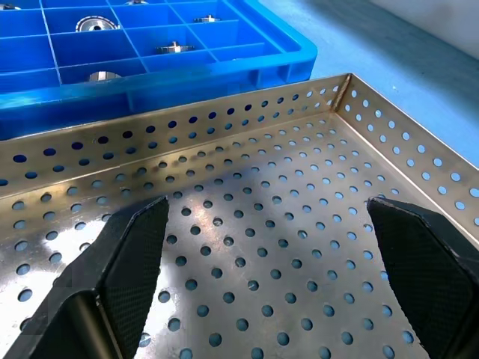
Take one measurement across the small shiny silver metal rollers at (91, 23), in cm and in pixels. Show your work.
Physical span ≈ 3.0 cm
Endpoints: (77, 24), (112, 22)
Span in pixels = √((112 - 77)² + (24 - 22)²) = 35 px
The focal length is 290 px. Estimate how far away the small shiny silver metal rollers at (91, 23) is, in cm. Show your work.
Depth = focal length × physical span / span in pixels = 290 × 3.0 / 35 = 24.9 cm
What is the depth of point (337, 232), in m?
0.188
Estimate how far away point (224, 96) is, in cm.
20.1
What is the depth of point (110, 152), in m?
0.188
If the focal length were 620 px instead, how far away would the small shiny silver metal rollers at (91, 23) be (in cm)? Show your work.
Depth = focal length × physical span / span in pixels = 620 × 3.0 / 35 = 53.1 cm
